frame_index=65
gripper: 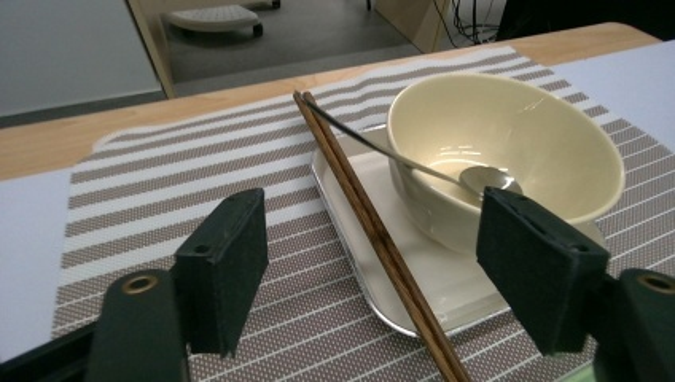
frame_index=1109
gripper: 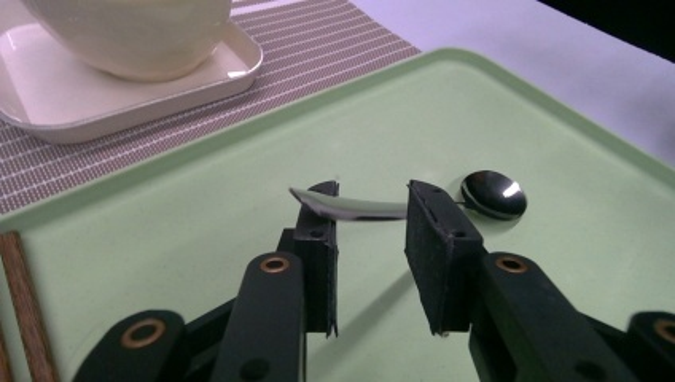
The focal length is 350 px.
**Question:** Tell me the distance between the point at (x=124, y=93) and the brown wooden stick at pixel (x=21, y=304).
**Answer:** 0.135m or so.

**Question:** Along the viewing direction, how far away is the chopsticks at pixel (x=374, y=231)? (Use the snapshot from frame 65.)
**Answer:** About 0.190m.

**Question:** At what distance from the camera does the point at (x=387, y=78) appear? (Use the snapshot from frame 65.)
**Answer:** Roughly 0.337m from the viewpoint.

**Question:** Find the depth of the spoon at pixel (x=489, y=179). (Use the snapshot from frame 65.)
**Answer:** Roughly 0.225m.

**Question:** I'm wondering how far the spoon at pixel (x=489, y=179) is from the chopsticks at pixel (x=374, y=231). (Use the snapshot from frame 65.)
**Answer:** I get 0.091m.

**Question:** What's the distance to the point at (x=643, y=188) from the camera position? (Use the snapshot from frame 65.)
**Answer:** Looks like 0.253m.

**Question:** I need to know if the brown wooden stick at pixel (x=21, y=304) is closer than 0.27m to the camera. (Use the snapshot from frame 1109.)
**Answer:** Yep.

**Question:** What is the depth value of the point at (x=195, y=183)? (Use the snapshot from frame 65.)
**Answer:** Maybe 0.239m.

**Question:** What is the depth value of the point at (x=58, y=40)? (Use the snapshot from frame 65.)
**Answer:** I'd say 0.979m.

